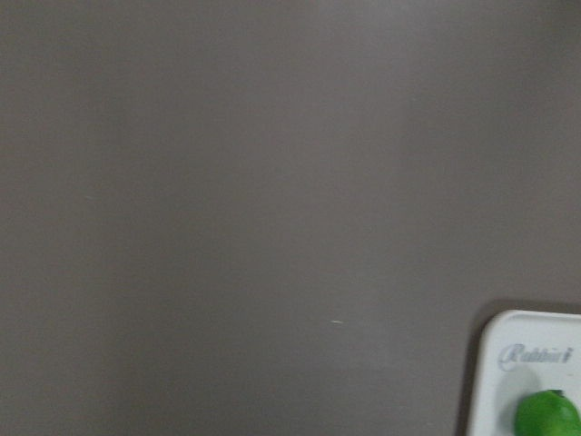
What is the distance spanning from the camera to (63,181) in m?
0.289

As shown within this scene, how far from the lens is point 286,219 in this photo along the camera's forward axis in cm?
33.4

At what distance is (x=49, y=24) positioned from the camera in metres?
0.275

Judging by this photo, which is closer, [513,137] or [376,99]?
[376,99]

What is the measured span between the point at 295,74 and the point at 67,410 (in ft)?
0.989

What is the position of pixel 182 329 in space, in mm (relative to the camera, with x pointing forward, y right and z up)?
(323, -83, -83)

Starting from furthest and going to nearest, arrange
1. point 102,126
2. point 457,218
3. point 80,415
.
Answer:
point 457,218
point 80,415
point 102,126

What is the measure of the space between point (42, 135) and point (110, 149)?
0.142 ft

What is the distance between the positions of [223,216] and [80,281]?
0.111m

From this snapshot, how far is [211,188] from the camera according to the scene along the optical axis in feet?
1.037

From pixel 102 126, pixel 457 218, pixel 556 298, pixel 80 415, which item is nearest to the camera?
pixel 102 126

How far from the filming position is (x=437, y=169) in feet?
1.193

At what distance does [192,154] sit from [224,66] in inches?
2.69

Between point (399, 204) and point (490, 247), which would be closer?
point (399, 204)

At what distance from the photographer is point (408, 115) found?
35.1cm

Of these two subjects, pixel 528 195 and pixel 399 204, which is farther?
pixel 528 195

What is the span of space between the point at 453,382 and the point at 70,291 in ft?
1.107

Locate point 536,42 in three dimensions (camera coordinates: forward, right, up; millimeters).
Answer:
(374, 219, 159)

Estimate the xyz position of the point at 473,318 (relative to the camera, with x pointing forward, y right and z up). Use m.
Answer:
(0.391, 0.169, -0.091)

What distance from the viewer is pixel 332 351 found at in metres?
0.357

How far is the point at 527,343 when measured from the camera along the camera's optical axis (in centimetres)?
40.9

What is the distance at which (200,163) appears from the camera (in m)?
0.312

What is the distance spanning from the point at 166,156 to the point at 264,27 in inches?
4.70
